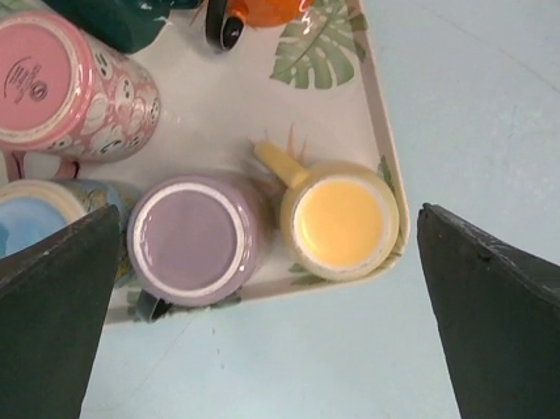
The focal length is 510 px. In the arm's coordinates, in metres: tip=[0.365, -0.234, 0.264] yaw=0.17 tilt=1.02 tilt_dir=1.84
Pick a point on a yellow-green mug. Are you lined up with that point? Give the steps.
Yellow-green mug: pixel (339, 216)
Spot straight below the gripper: (311, 218)
Gap right in the picture ≈ 0.015 m
Gap up in the picture ≈ 0.001 m
Picture right, in the arm's axes = (cos(yaw), sin(yaw)) = (cos(0.17), sin(0.17)) = (0.986, 0.169)
Picture up, in the arm's axes = (-sin(yaw), cos(yaw)) = (-0.169, 0.986)
Move = gap right × picture right + gap up × picture up = 0.015 × (0.986, 0.169) + 0.001 × (-0.169, 0.986) = (0.015, 0.004) m
Target = tip + move = (0.365, -0.234) + (0.015, 0.004) = (0.380, -0.230) m
Distance to move = √(0.015² + 0.004²) = 0.016 m
Lined up (within 0.02 m)? 0.016 < 0.02, so yes
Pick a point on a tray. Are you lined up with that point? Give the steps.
Tray: pixel (294, 85)
Spot straight below the gripper: (311, 218)
Gap right in the picture ≈ -0.021 m
Gap up in the picture ≈ 0.104 m
Picture right, in the arm's axes = (cos(yaw), sin(yaw)) = (cos(0.17), sin(0.17)) = (0.986, 0.169)
Picture up, in the arm's axes = (-sin(yaw), cos(yaw)) = (-0.169, 0.986)
Move = gap right × picture right + gap up × picture up = -0.021 × (0.986, 0.169) + 0.104 × (-0.169, 0.986) = (-0.038, 0.099) m
Target = tip + move = (0.365, -0.234) + (-0.038, 0.099) = (0.327, -0.135) m
Distance to move = √((-0.038)² + 0.099²) = 0.106 m
Lined up (within 0.02 m)? 0.106 ≥ 0.02, so no
